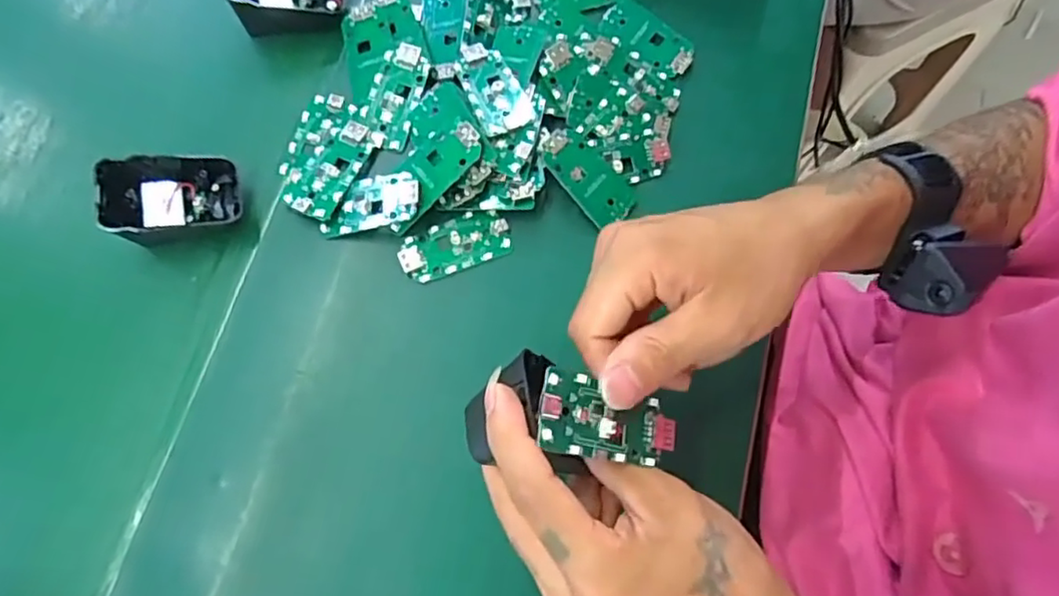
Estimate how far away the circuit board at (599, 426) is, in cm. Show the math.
Edge pixels: (538, 407), (676, 437)
True size: about 5.6 cm
Size in pixels = sqrt((676 - 538)^2 + (437 - 407)^2) = 141 px
Focal length: about 630 px
Depth = focal length * true size / size in pixels = 630 * 5.6 / 141 = 25.0 cm
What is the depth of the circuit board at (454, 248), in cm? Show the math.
Edge pixels: (400, 266), (508, 224)
True size: about 6.7 cm
Size in pixels = sqrt((508 - 400)^2 + (266 - 224)^2) = 116 px
Depth = focal length * true size / size in pixels = 630 * 6.7 / 116 = 36.4 cm
